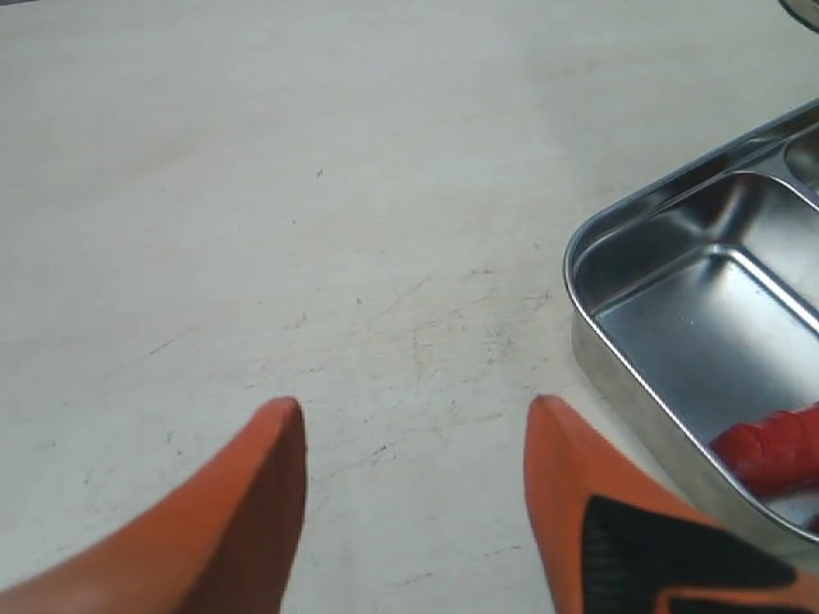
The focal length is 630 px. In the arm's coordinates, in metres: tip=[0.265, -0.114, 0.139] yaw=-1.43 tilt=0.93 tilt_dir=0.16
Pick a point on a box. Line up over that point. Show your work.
Box: pixel (602, 371)
Going straight down, the gripper lands at: (420, 573)
Error right in the image ≈ 0.077 m
Error up in the image ≈ 0.074 m
Image right, in the arm's axes = (cos(yaw), sin(yaw)) = (cos(-1.43), sin(-1.43)) = (0.140, -0.990)
Image up, in the arm's axes = (-sin(yaw), cos(yaw)) = (0.990, 0.140)
Move = error right * image right + error up * image up = 0.077 * (0.140, -0.990) + 0.074 * (0.990, 0.140) = (0.084, -0.066) m
Target = tip + move = (0.265, -0.114) + (0.084, -0.066) = (0.349, -0.180) m
Distance to move = sqrt(0.084^2 + (-0.066)^2) = 0.107 m
Already lined up (within 0.02 m)? 0.107 >= 0.02, so no
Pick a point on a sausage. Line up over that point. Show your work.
Sausage: pixel (771, 448)
Going straight down, the gripper lands at: (420, 573)
Error right in the image ≈ 0.132 m
Error up in the image ≈ 0.039 m
Image right, in the arm's axes = (cos(yaw), sin(yaw)) = (cos(-1.43), sin(-1.43)) = (0.140, -0.990)
Image up, in the arm's axes = (-sin(yaw), cos(yaw)) = (0.990, 0.140)
Move = error right * image right + error up * image up = 0.132 * (0.140, -0.990) + 0.039 * (0.990, 0.140) = (0.057, -0.125) m
Target = tip + move = (0.265, -0.114) + (0.057, -0.125) = (0.322, -0.239) m
Distance to move = sqrt(0.057^2 + (-0.125)^2) = 0.137 m
Already lined up (within 0.02 m)? 0.137 >= 0.02, so no
